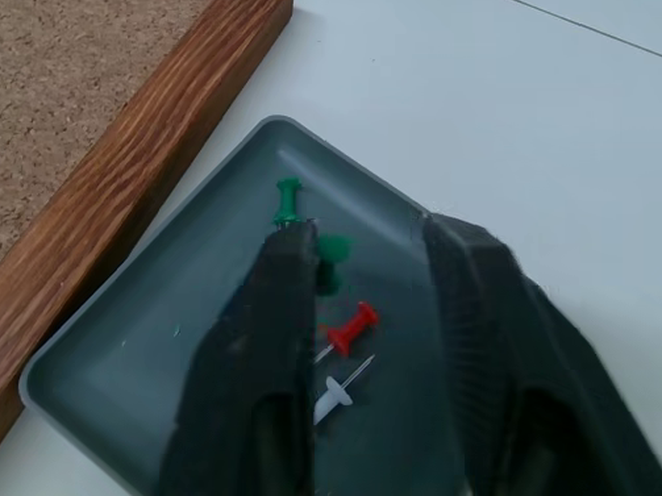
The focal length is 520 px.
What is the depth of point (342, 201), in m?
0.142
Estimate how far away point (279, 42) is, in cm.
17.4
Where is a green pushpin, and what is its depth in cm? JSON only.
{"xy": [288, 187], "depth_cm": 14.1}
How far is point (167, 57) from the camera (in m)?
0.146
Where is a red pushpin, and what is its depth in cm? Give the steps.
Pixel: (341, 337)
Opposite edges: (323, 358), (370, 307)
Apparent size = √((370 − 323)² + (358 − 307)²) = 69 px
True size ≈ 1.7 cm
Depth = focal length × true size ÷ apparent size = 520 × 1.7 ÷ 69 = 12.8 cm
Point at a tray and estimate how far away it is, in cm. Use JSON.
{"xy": [104, 380], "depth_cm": 11.5}
